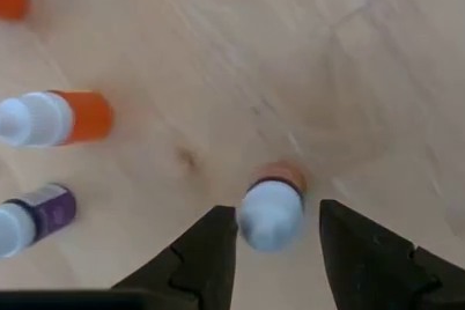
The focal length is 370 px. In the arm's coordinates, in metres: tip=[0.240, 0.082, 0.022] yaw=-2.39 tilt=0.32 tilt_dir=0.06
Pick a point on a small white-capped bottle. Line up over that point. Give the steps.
Small white-capped bottle: pixel (270, 213)
Where the gripper would land: (279, 212)
Error right in the image ≈ -0.002 m
Error up in the image ≈ 0.003 m
Image right, in the arm's axes = (cos(yaw), sin(yaw)) = (cos(-2.39), sin(-2.39)) = (-0.731, -0.683)
Image up, in the arm's axes = (-sin(yaw), cos(yaw)) = (0.683, -0.731)
Move = error right × image right + error up × image up = -0.002 × (-0.731, -0.683) + 0.003 × (0.683, -0.731) = (0.004, -0.001) m
Target = tip + move = (0.240, 0.082) + (0.004, -0.001) = (0.244, 0.081) m
Length of the move = √(0.004² + (-0.001)²) = 0.004 m
Already lined up (within 0.02 m)? 0.004 < 0.02, so yes
